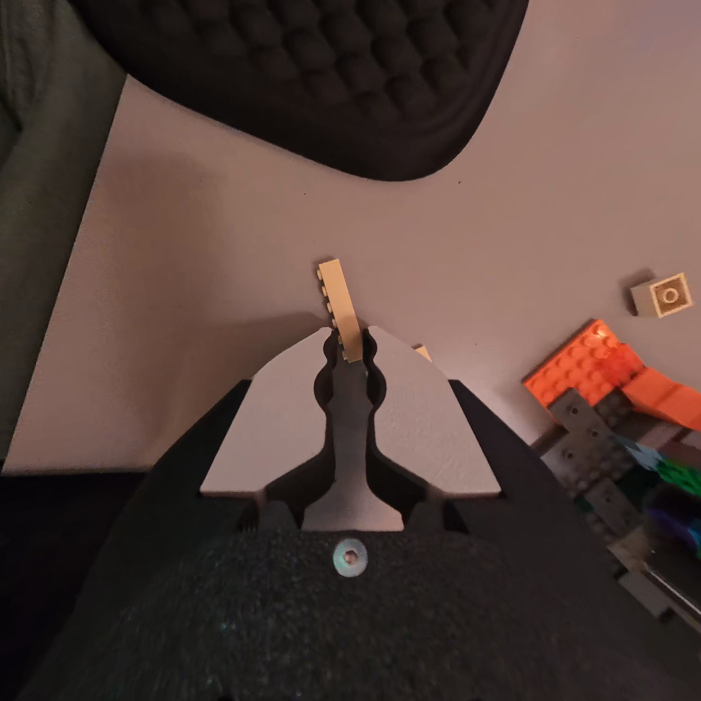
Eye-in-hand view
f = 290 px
Compare the depth of the spot at pixel x=652, y=478 and the spot at pixel x=299, y=18; which is closer to the camera? The spot at pixel x=299, y=18.
Compare the depth of the spot at pixel x=66, y=610 and the spot at pixel x=336, y=53; which is closer to the camera? The spot at pixel x=336, y=53.
Compare the depth of the spot at pixel x=365, y=48 and the spot at pixel x=491, y=111; which is closer to the camera? The spot at pixel x=365, y=48.
For this image, determine the depth of the spot at pixel x=410, y=89. 11.9cm.
Distance of the spot at pixel x=66, y=610 relative to the spot at pixel x=365, y=48? 28.1cm.
Can you measure the spot at pixel x=299, y=18 to the spot at pixel x=652, y=478? 26.3cm.
